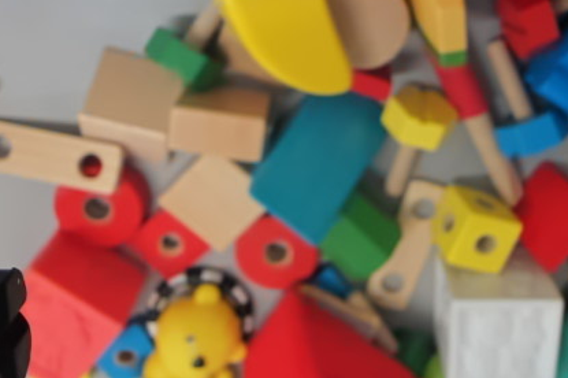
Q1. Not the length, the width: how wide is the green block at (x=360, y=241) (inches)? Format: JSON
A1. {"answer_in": 1.3}

